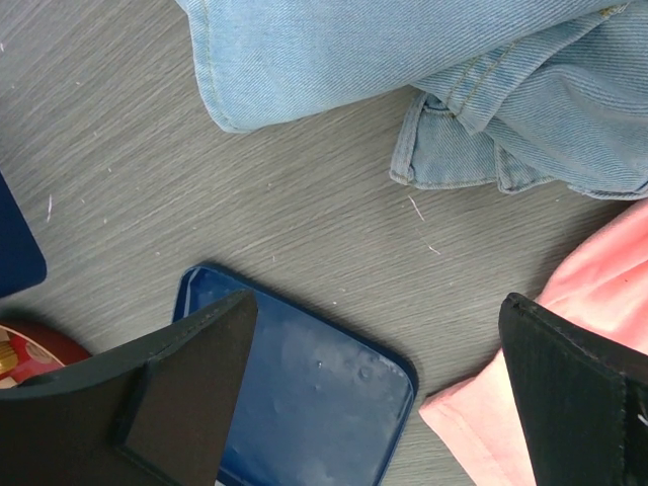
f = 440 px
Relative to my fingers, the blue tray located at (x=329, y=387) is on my left.
